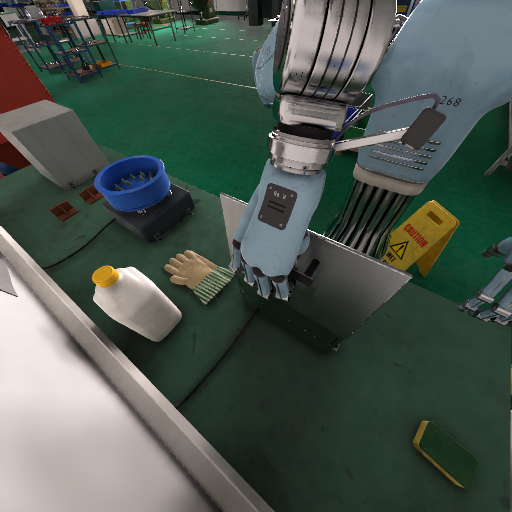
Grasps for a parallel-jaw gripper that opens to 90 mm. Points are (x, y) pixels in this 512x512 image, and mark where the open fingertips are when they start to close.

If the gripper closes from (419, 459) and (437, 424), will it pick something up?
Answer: Yes

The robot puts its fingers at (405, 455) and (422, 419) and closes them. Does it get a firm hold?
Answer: No

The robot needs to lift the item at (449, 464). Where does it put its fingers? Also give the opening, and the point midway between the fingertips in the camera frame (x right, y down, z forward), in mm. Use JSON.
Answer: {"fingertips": [[433, 470], [450, 435]], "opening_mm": 88, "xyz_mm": [415, 438, 460]}

